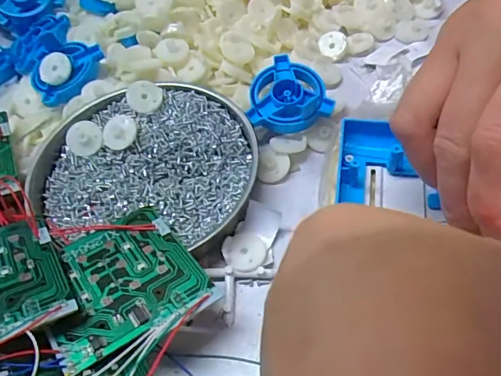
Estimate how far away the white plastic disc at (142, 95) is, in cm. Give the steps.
Opposite edges: (125, 96), (163, 96)
Actual size ≈ 2.5 cm
Size in pixels = 163 - 125 = 38 px
Focal length ≈ 450 px
Depth = focal length × actual size / size in pixels = 450 × 2.5 / 38 = 29.6 cm
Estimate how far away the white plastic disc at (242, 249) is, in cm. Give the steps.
Opposite edges: (221, 251), (267, 251)
Actual size ≈ 2.5 cm
Size in pixels = 267 - 221 = 46 px
Depth = focal length × actual size / size in pixels = 450 × 2.5 / 46 = 24.5 cm
